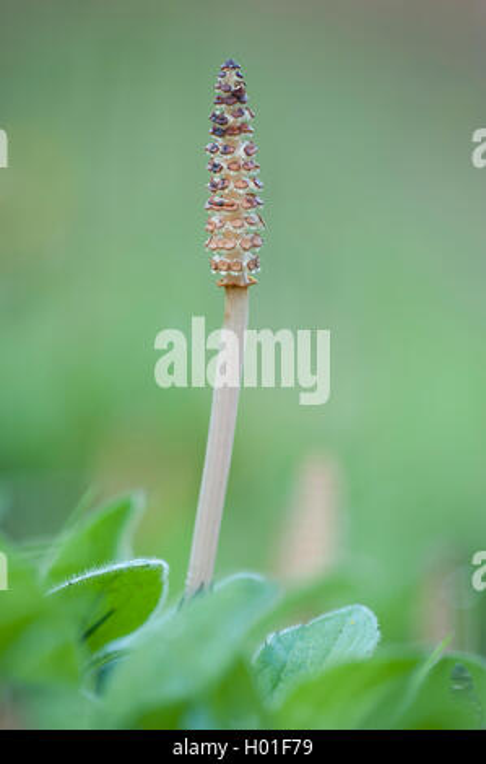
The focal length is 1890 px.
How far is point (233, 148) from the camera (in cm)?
25.8
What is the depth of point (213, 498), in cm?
25.2
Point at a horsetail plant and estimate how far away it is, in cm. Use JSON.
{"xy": [234, 278], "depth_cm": 25.9}
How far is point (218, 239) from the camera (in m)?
0.263
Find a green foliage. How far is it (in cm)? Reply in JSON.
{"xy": [314, 647], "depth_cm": 24.8}
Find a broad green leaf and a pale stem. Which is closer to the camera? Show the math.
Broad green leaf: at (187, 651), depth ~ 21.7 cm
Pale stem: at (218, 452), depth ~ 25.3 cm
Compare the depths: 21.7 < 25.3
Closer to the camera: broad green leaf
